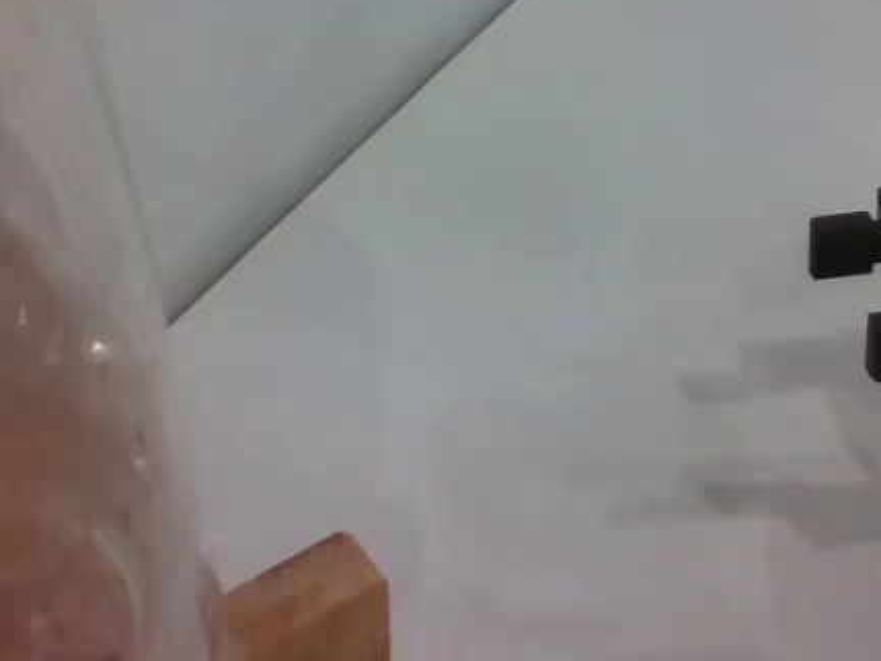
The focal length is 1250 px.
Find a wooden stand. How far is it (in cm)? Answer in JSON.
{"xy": [317, 608], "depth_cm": 23.6}
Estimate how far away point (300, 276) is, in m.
0.524
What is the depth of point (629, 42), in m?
0.656
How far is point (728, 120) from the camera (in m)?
0.599
